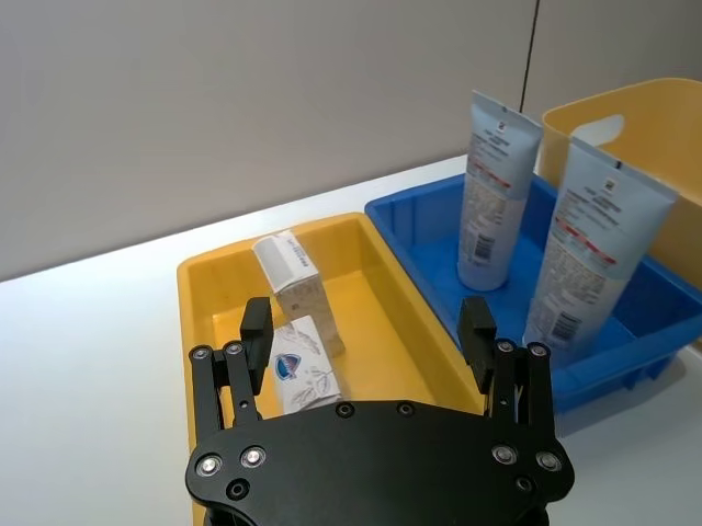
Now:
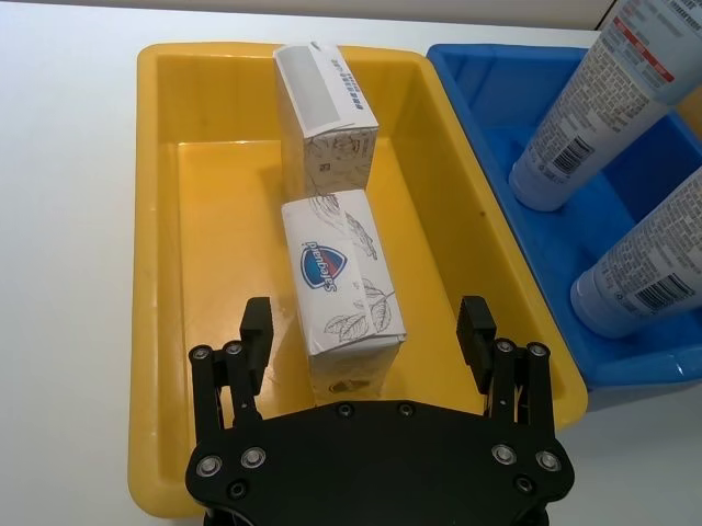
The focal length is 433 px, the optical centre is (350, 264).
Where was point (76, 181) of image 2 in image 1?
[147, 360]
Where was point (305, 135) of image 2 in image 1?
[274, 291]
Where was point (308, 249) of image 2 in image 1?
[279, 358]
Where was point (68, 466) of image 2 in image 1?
out of view
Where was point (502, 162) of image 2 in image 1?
[451, 262]
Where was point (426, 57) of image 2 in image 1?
[363, 212]
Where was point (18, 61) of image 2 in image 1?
[105, 292]
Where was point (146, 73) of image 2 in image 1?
[181, 279]
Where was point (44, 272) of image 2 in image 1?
[133, 426]
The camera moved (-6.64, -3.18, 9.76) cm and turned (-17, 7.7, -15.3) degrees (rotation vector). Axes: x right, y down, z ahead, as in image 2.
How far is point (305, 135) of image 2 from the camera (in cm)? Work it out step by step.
Same point in image 1: (274, 291)
Lens distortion: small
Corrected for the turn = (274, 291) rotated by (17, -7.7, 15.3) degrees = (222, 130)
Shift in x = 222 - 305 = -83 px
Pixels from centre = 222 - 350 = -128 px
Depth = (focal length * move right - pixels from centre * move ahead) / shift = (433 * (-6.64) - (-128) * 9.76) / (-83) = (-2875.12 - (-1249.28)) / (-83) = -1625.84 / (-83) = 19.6 cm
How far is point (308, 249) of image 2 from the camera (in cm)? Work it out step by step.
Same point in image 1: (279, 358)
Lens distortion: small
Corrected for the turn = (279, 358) rotated by (17, -7.7, 15.3) degrees = (213, 200)
Shift in x = 213 - 308 = -95 px
Pixels from centre = 213 - 350 = -137 px
Depth = (focal length * move right - pixels from centre * move ahead) / shift = (433 * (-6.64) - (-137) * 9.76) / (-95) = (-2875.12 - (-1337.12)) / (-95) = -1538 / (-95) = 16.2 cm
